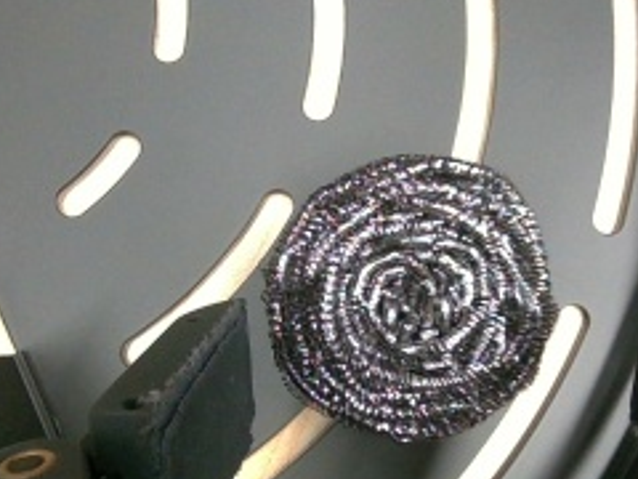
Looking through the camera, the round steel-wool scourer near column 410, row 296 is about 11cm away.
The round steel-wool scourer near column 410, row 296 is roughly 6cm across.
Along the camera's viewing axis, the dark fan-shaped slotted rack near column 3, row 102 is 14cm out.
